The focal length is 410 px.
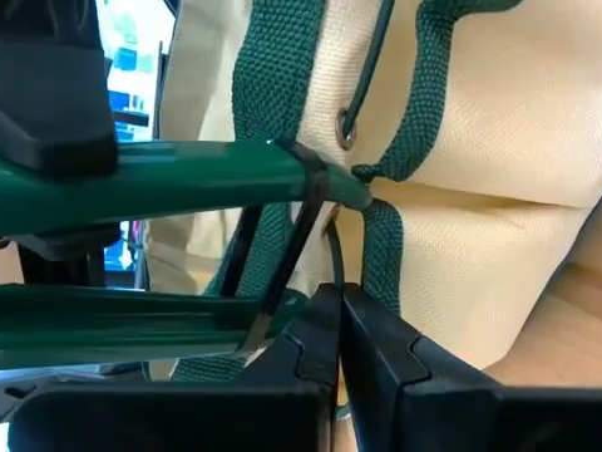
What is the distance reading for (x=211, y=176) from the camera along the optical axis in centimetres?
8.2

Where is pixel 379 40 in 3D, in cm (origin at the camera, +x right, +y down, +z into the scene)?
(1.7, -4.1, 9.1)

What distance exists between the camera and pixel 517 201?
12.4 centimetres

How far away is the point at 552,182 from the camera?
4.69 inches

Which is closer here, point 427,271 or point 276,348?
point 276,348

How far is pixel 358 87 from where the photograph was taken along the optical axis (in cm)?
9.5

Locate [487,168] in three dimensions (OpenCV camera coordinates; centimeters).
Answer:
(5.0, -1.5, 11.0)

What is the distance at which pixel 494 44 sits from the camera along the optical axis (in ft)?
0.337

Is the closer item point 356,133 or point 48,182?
point 48,182

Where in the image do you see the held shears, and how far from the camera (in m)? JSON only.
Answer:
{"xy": [144, 176], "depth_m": 0.076}

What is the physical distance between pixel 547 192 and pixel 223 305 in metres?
0.099

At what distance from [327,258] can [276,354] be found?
0.157 feet

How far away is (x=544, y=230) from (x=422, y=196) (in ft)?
0.147

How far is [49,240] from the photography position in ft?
0.257

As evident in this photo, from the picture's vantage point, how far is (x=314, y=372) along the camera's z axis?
0.061m

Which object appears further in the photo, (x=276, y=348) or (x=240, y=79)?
(x=240, y=79)

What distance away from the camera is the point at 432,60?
0.096 meters

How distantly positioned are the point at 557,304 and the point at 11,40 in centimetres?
18.7
